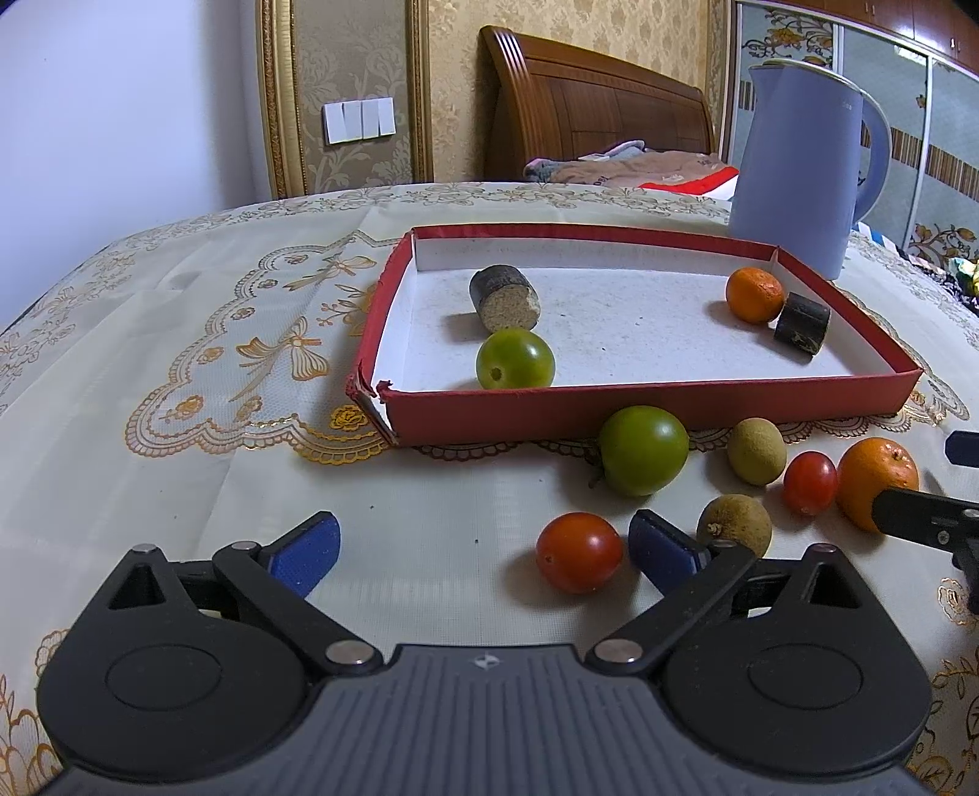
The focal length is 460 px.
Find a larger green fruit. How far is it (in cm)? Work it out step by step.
Location: (643, 443)
Edge pixels: (636, 406), (653, 491)
Span in the image = √((653 - 636)² + (491 - 406)²) = 87 px
Real span ≈ 3.1 cm
Distance from the camera = focal length · real span / span in the image = 460 · 3.1 / 87 = 16.4 cm
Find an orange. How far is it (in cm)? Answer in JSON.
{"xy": [756, 297], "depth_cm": 25.7}
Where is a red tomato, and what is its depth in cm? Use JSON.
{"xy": [579, 551], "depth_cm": 12.7}
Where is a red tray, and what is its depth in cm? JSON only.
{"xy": [637, 321], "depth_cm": 26.8}
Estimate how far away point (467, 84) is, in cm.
98.3
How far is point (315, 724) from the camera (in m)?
0.044
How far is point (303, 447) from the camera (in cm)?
18.5
